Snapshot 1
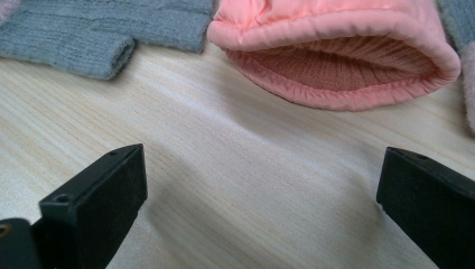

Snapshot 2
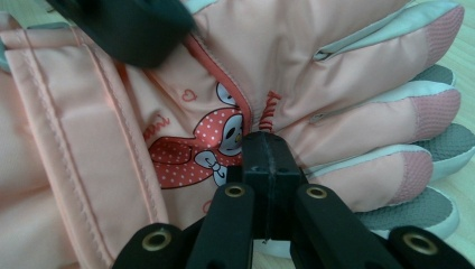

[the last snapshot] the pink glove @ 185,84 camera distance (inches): 3.9
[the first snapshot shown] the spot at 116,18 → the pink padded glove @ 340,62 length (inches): 4.9
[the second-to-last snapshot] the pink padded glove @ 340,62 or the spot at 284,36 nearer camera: spot at 284,36
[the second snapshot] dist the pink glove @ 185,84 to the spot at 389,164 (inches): 3.5
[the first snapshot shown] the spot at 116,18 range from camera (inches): 5.5
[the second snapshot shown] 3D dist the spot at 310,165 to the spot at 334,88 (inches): 1.5
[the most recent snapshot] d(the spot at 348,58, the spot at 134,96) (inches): 3.8
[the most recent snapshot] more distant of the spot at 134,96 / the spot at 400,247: spot at 134,96
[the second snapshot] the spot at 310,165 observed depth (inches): 4.4
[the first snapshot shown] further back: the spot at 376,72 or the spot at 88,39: spot at 88,39
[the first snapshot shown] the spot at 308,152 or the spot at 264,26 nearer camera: spot at 264,26
